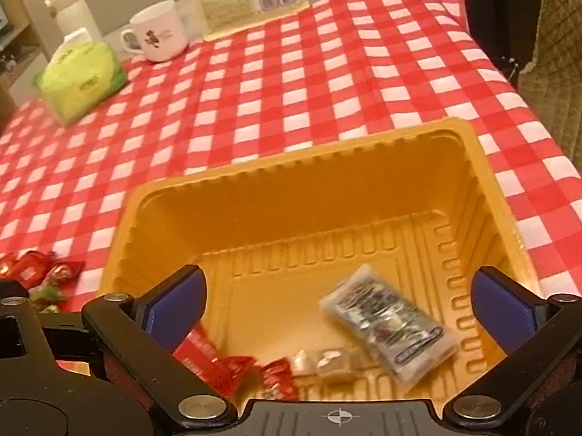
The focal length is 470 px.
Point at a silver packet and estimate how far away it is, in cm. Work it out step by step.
Pixel: (388, 322)
Endpoints: (365, 349), (411, 301)
Span in the image = √((411 - 365)² + (349 - 301)²) = 66 px
True span ≈ 4.1 cm
Depth = focal length × true span / span in the image = 470 × 4.1 / 66 = 29.2 cm
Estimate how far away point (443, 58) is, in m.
0.551
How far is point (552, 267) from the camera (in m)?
0.301
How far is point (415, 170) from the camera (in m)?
0.351
